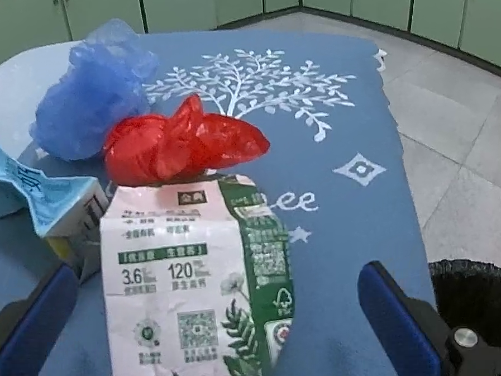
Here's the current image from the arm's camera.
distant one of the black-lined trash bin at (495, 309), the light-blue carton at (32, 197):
The black-lined trash bin
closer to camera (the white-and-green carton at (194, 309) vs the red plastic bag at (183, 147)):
The white-and-green carton
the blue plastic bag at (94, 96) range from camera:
192 mm
